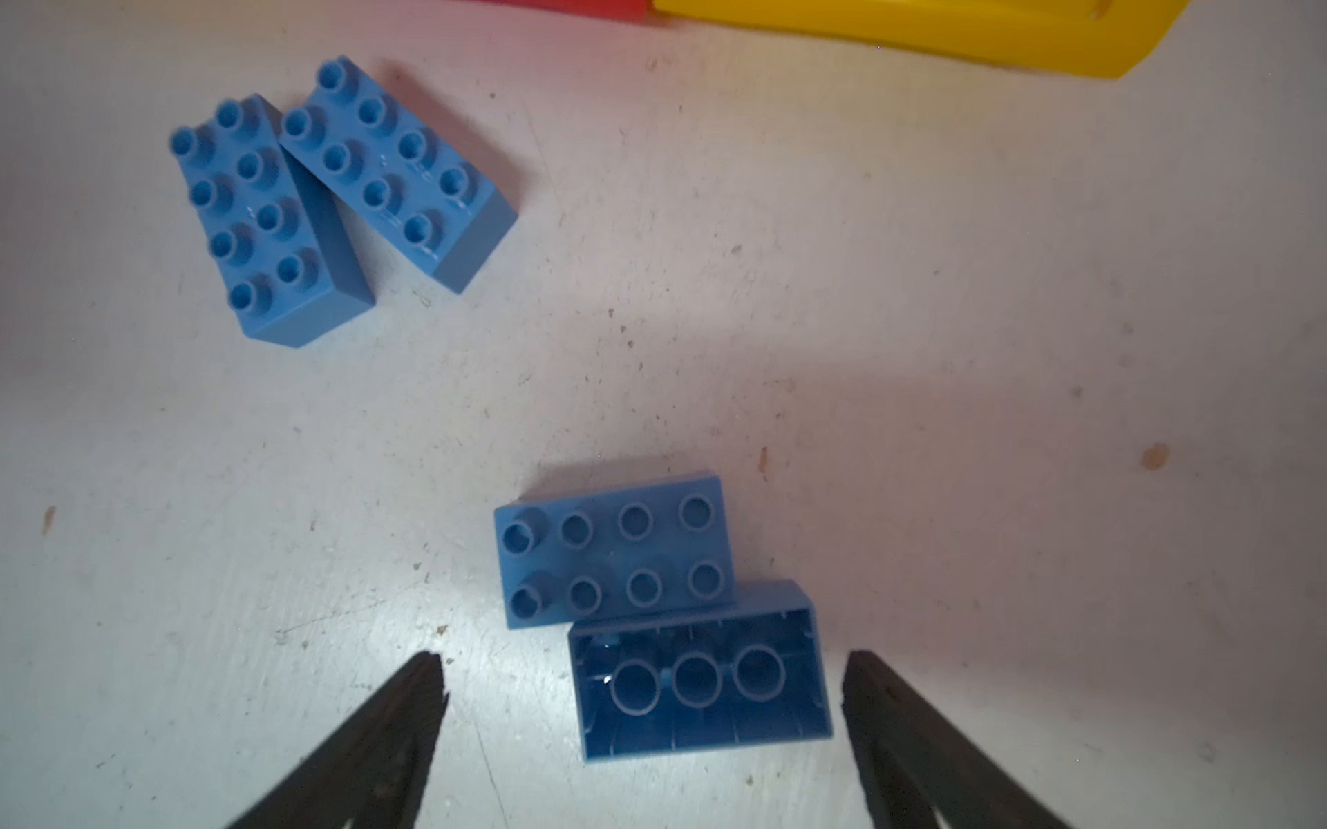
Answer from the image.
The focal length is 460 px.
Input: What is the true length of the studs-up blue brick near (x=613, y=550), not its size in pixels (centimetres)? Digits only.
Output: 6.3
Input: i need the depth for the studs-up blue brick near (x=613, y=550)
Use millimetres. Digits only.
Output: 127
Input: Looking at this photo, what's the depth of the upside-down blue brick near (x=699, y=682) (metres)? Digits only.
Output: 0.123
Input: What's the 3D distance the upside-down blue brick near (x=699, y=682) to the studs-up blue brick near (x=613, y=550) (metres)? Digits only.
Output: 0.040
